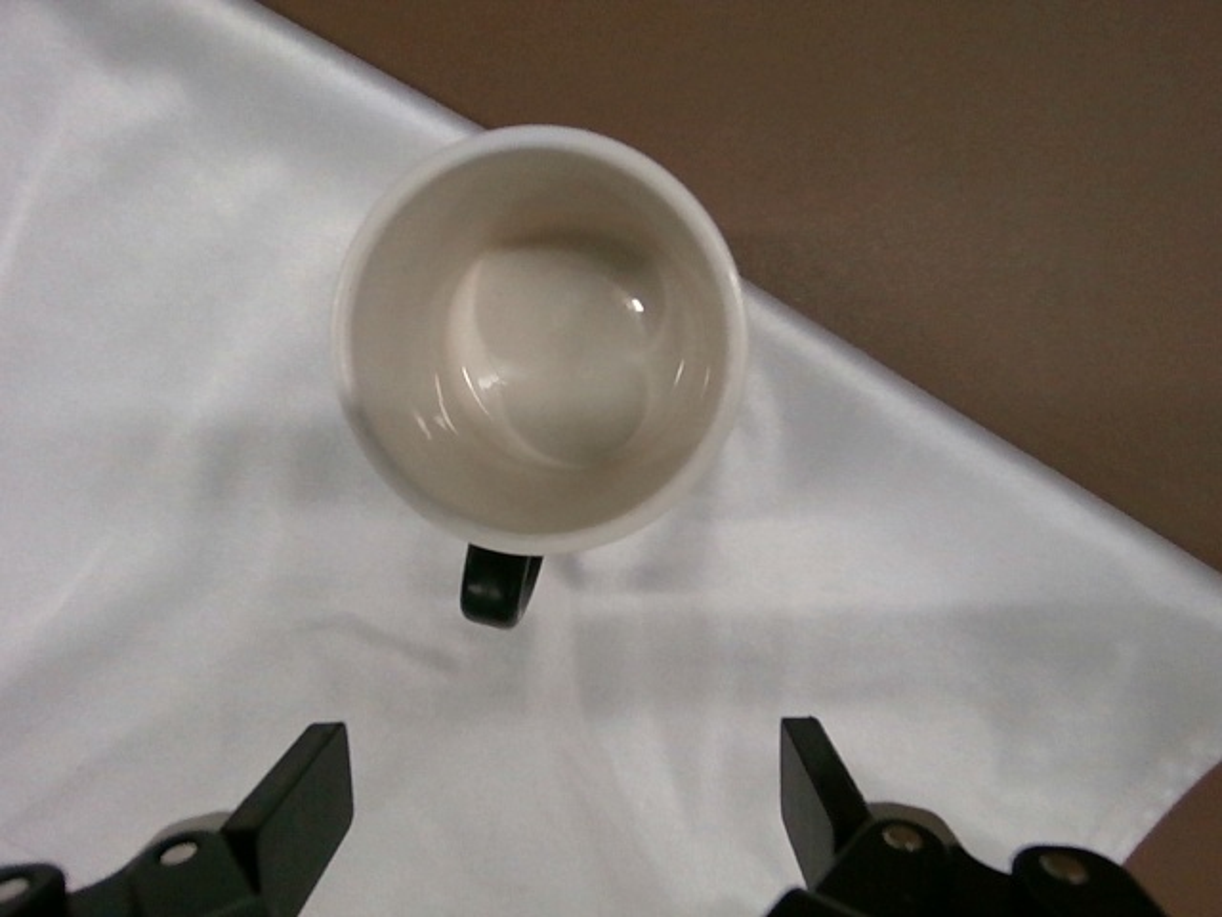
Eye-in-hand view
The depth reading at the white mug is 9.6 inches.
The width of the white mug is 4.9 inches.
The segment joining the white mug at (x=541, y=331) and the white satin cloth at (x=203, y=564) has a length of 5.7 inches.
